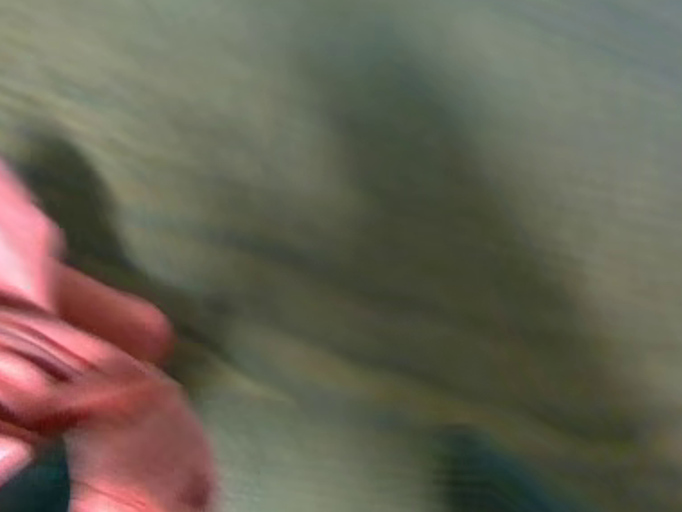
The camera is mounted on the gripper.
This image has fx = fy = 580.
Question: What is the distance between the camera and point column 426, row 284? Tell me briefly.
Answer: Roughly 24.3 cm.

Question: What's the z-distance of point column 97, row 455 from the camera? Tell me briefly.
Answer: Roughly 16.1 cm from the viewpoint.

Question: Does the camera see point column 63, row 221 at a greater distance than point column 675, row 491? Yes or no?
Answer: No.

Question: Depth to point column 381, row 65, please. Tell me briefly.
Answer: Around 25.9 cm.

